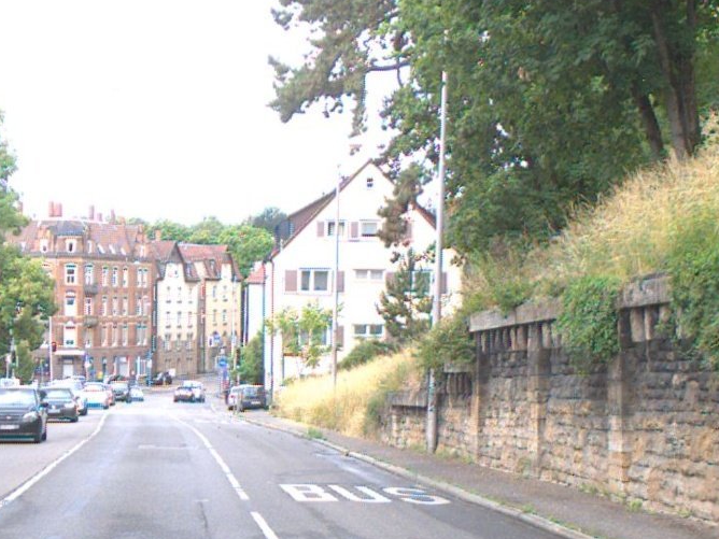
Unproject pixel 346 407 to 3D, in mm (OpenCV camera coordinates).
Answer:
(-440, 4298, 56756)

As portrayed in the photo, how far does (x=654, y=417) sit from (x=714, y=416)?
232cm

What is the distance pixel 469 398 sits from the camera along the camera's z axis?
34853mm

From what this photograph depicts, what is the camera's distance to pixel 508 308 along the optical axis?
28808 millimetres

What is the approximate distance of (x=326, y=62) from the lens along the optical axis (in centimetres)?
5061

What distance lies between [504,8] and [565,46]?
1.88m

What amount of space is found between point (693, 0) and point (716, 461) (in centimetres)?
1274

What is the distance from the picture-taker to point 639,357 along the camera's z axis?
2256 centimetres

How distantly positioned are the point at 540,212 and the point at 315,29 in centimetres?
2012

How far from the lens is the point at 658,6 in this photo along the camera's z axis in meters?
29.7

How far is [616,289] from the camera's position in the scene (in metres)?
22.5

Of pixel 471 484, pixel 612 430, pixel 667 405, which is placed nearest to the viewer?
pixel 667 405

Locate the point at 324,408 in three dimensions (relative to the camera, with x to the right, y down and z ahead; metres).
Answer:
(-1.24, 4.62, 60.86)

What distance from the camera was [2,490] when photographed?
24405 mm

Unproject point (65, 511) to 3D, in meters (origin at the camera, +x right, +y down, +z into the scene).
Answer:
(-3.49, 2.73, 20.34)

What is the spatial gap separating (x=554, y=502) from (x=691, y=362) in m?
2.83

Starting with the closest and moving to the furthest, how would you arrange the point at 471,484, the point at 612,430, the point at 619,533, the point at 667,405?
1. the point at 619,533
2. the point at 667,405
3. the point at 612,430
4. the point at 471,484

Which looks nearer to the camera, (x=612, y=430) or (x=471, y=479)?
(x=612, y=430)

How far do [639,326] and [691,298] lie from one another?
2.60m

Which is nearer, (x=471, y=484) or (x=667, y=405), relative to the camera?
(x=667, y=405)

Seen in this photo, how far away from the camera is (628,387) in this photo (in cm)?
2254

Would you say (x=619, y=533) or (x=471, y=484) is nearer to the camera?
(x=619, y=533)

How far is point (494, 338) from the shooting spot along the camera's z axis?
104 feet
